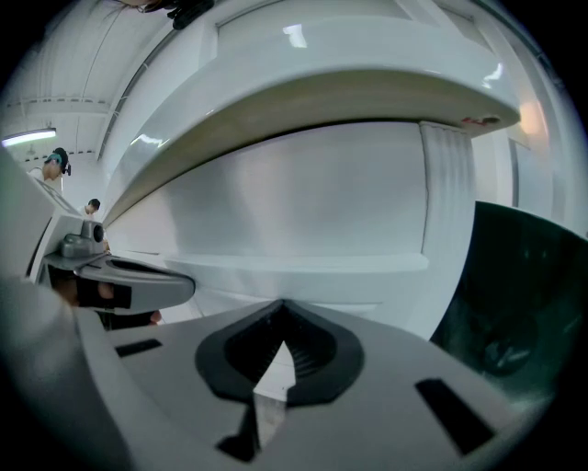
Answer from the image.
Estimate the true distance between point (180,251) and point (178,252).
around 0.4cm

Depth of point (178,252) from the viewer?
around 13.5cm

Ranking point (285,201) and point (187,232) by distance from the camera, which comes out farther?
point (187,232)

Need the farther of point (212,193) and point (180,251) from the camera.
point (180,251)

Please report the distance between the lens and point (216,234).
around 11.7cm

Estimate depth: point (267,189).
around 9.7cm

